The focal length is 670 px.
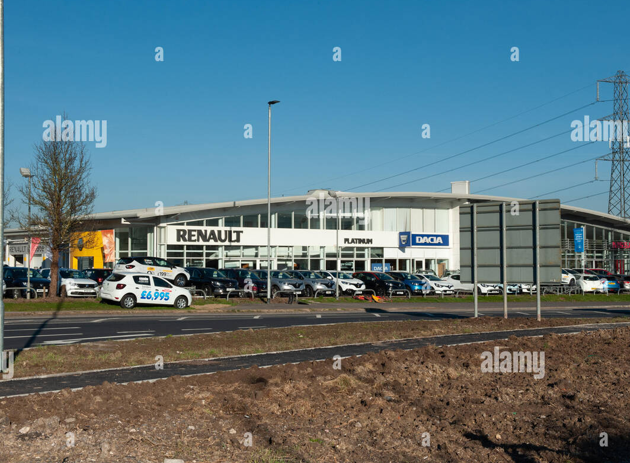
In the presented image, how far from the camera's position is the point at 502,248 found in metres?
22.0

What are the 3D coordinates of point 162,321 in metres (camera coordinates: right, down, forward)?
(-5.28, 3.09, 23.37)

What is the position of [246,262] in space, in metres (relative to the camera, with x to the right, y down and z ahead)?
(-5.53, 2.51, 54.80)

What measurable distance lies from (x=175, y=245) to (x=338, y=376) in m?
42.5

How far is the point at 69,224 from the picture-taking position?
33212 mm

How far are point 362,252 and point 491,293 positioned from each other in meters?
15.5

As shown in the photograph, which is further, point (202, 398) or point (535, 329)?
point (535, 329)

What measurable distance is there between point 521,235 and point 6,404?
1719 centimetres

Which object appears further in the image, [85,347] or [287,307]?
[287,307]

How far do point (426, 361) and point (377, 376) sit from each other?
1.76 meters

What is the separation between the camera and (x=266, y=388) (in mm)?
9589

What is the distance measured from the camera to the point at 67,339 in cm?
1720

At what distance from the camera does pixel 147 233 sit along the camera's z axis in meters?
51.8

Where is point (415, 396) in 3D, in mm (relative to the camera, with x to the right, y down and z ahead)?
(1408, 2316, 9377)

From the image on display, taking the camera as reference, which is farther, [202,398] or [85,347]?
[85,347]

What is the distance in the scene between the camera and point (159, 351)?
14.4m

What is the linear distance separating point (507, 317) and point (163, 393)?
15.7 m

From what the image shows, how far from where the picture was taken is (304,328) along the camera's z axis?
19.9 meters

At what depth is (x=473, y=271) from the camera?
2296 cm

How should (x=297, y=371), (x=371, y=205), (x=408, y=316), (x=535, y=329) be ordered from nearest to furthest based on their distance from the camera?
1. (x=297, y=371)
2. (x=535, y=329)
3. (x=408, y=316)
4. (x=371, y=205)

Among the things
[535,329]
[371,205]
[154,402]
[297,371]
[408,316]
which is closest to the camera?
[154,402]

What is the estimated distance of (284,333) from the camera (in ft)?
60.3

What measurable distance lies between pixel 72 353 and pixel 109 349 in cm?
85
